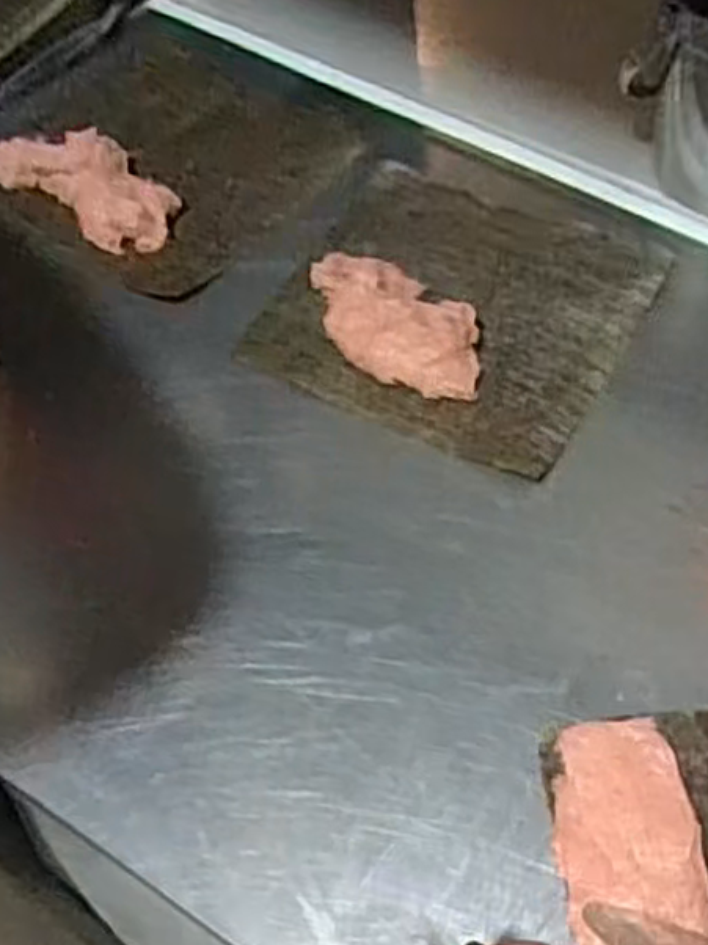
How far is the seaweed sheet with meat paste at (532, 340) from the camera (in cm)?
64.2
